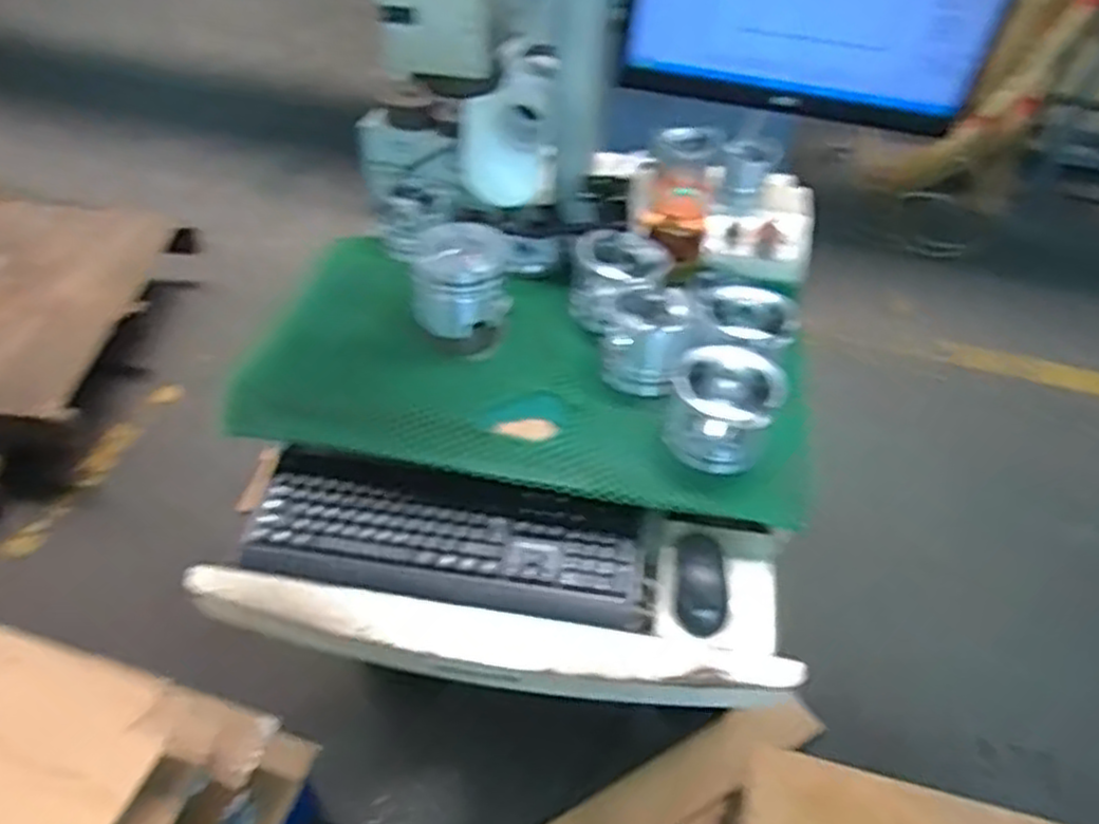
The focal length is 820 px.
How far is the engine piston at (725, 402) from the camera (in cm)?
91.5
